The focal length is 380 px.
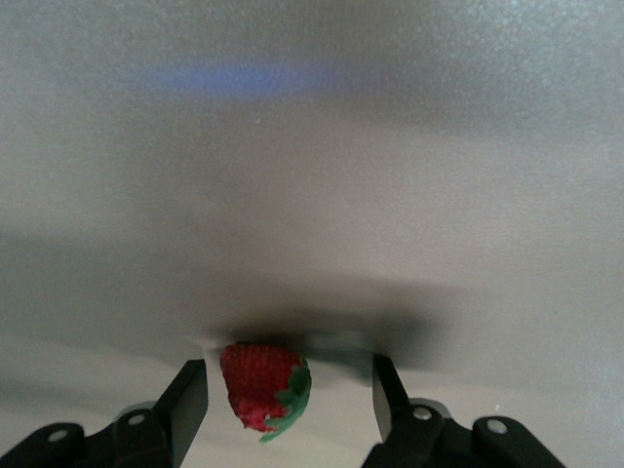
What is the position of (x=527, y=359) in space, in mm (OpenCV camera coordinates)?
(82, 47, 143)

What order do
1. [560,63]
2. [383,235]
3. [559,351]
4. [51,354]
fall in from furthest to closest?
[51,354] → [559,351] → [383,235] → [560,63]

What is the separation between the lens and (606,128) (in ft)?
0.31

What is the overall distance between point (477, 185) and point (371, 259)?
0.04m

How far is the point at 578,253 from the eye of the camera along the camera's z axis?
11.6cm

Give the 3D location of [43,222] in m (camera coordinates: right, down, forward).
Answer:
(-0.093, -0.004, 0.128)

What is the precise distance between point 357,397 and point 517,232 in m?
0.10

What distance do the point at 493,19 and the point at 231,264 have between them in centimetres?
10.2

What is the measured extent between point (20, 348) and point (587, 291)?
230 millimetres

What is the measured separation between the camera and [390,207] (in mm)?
113

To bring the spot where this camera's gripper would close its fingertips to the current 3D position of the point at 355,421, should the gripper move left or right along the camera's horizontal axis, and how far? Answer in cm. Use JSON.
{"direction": "right", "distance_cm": 3.0}

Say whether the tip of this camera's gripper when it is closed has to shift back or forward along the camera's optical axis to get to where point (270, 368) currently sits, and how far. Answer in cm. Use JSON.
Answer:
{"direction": "back", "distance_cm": 2.7}

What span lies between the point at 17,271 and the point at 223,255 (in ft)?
0.28

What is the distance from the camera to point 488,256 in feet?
0.39

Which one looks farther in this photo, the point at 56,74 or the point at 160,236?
the point at 160,236

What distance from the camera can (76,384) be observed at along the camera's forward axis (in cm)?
18.2

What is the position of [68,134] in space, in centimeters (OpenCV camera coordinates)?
(-7.2, -3.0, 10.9)

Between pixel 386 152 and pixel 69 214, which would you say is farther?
pixel 69 214

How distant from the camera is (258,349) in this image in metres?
0.14

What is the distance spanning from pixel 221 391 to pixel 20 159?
12.1cm

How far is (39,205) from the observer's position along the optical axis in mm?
124

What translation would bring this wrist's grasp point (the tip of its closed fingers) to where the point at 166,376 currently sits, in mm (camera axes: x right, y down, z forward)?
(-57, 5, 7)

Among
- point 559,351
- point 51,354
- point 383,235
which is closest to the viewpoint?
point 383,235

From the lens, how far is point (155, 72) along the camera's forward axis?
3.83 inches

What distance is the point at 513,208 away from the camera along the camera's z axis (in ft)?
0.36

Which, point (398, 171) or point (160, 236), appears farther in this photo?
point (160, 236)

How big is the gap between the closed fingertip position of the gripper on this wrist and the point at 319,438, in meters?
0.05
